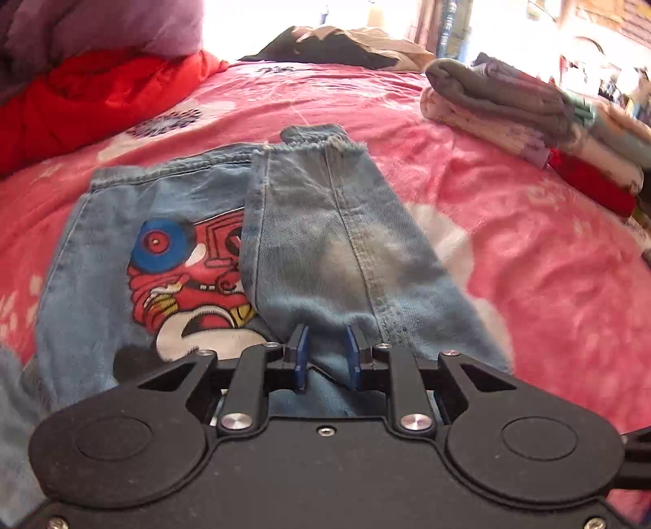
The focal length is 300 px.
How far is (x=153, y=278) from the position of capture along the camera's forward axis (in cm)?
16.0

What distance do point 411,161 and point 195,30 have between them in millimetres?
489

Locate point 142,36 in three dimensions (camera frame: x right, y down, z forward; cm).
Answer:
(-28.3, -34.7, 29.8)

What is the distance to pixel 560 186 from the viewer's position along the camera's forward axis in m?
0.362

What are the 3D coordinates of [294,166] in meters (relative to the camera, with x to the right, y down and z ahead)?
(-0.027, -0.077, 0.235)

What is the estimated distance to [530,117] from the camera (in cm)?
35.4

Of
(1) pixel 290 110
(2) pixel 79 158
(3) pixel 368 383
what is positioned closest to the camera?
(3) pixel 368 383

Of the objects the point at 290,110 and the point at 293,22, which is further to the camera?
the point at 293,22

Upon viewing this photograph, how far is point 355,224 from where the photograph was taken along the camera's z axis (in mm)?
208

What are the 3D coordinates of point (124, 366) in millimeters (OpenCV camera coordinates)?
(-103, 53, 122)

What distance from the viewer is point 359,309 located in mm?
163

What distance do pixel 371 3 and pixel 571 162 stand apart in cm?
314.9

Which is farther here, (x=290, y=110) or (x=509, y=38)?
(x=509, y=38)

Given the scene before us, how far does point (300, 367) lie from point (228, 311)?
0.247 feet

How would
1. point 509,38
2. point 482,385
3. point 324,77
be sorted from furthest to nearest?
point 509,38
point 324,77
point 482,385

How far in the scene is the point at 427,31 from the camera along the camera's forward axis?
156.3 centimetres

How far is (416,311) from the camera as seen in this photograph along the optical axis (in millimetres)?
161

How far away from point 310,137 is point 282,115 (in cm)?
13.9

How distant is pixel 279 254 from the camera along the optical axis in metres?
0.180

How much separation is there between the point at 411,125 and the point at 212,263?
0.355m

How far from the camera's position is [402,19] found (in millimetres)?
1623

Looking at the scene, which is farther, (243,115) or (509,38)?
(509,38)

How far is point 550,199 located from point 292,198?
33.9cm
